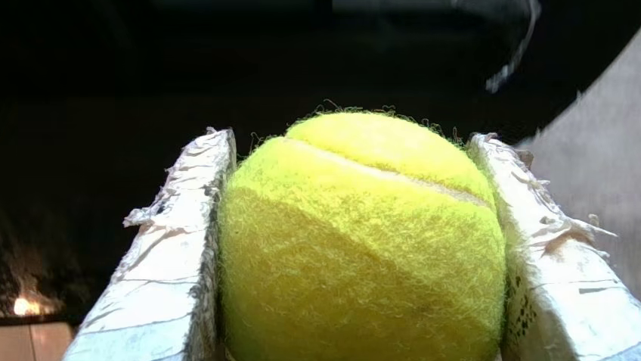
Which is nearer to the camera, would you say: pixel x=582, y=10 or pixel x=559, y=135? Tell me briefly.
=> pixel x=582, y=10
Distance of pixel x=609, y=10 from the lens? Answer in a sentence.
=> It's 30.5 cm away.
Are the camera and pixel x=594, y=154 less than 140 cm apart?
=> yes
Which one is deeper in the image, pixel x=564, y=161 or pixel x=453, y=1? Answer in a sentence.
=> The farther one is pixel x=564, y=161.
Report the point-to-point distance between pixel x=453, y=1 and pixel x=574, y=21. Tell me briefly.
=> ~7.6 cm
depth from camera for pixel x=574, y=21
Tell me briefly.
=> 30.3 cm from the camera.
